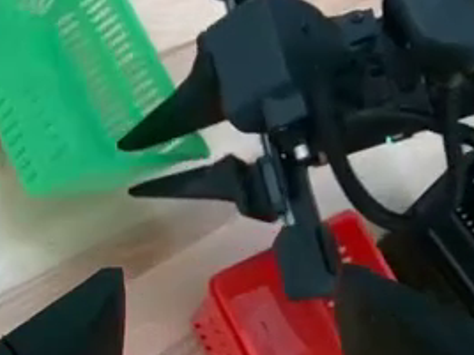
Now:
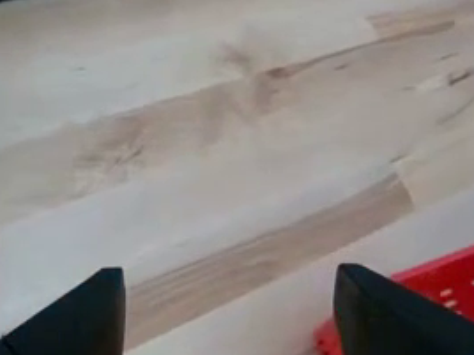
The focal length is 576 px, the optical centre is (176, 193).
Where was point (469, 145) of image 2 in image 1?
hidden
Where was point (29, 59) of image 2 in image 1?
out of view
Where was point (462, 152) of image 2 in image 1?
hidden
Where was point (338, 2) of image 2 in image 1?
out of view
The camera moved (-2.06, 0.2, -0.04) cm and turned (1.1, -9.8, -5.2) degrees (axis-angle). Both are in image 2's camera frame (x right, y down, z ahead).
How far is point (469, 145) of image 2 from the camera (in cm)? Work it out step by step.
Match in image 1: hidden, so can't triangulate
Estimated depth ≈ 44.1 cm
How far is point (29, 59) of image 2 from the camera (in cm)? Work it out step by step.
Match in image 1: out of view, so can't triangulate
Estimated depth ≈ 34.9 cm
